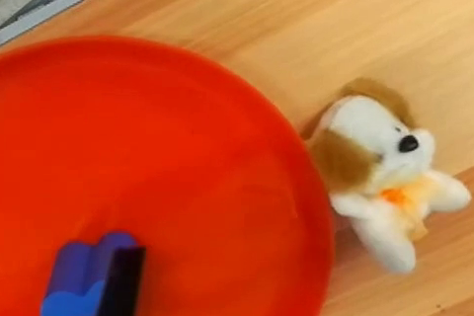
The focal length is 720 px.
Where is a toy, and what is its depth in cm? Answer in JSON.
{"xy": [371, 153], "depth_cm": 29.4}
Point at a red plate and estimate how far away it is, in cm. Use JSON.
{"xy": [95, 136], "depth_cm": 30.7}
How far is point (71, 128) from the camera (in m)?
0.305
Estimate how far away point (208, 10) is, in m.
0.291
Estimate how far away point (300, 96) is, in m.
0.306
